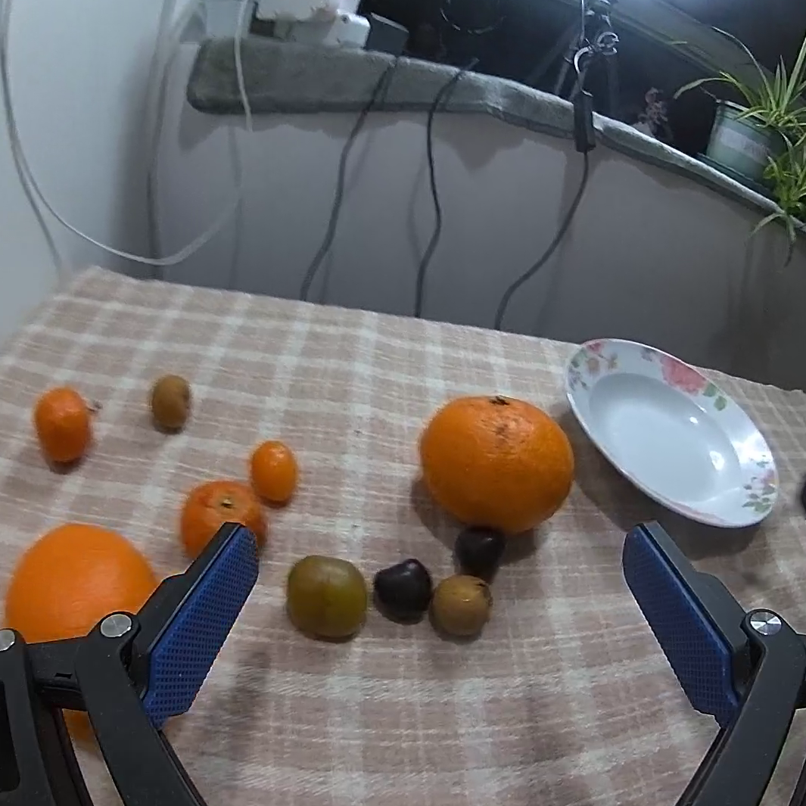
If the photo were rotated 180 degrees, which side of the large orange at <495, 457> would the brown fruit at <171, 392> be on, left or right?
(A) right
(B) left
A
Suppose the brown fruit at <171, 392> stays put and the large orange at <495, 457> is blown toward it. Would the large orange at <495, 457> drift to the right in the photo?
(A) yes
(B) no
B
